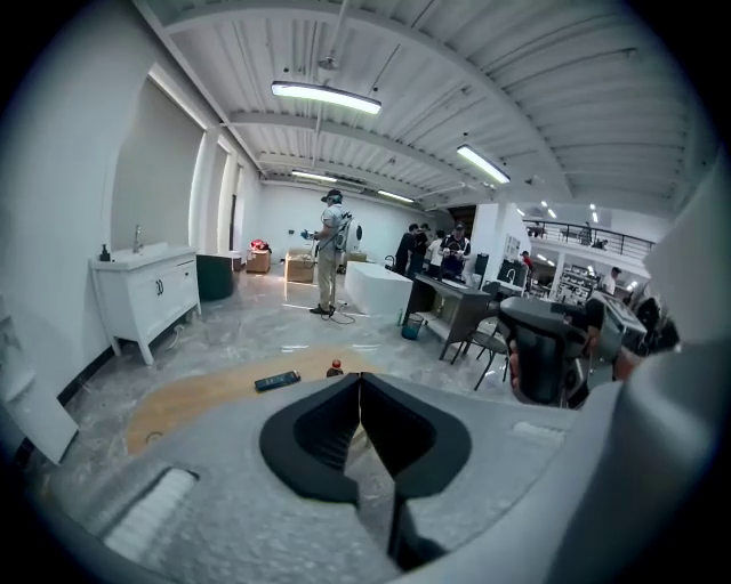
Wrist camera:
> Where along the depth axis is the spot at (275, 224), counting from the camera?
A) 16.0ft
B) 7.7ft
A)
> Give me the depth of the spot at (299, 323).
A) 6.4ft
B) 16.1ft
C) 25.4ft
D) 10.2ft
A)
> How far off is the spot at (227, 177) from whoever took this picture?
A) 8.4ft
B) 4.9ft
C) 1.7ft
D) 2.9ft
A)
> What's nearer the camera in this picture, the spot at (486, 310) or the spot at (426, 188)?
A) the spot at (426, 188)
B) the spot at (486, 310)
B)
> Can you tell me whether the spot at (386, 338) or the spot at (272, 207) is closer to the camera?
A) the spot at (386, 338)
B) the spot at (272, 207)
A)
